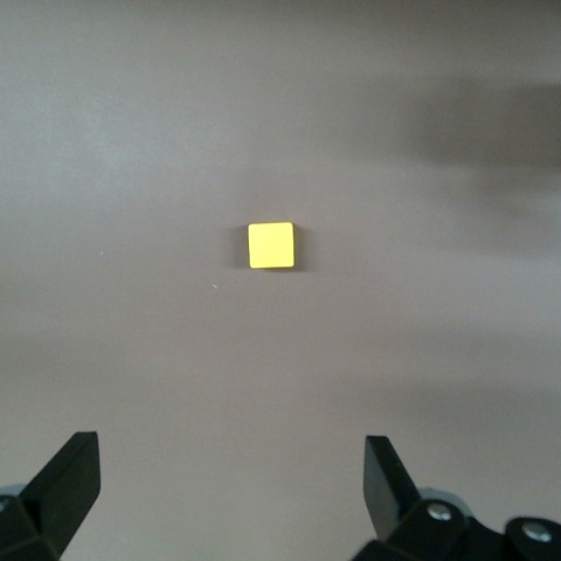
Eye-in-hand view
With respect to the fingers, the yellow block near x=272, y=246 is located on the right.
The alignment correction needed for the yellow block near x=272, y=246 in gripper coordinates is 0.022 m to the right and 0.060 m up.
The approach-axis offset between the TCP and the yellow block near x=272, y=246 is 0.351 m.
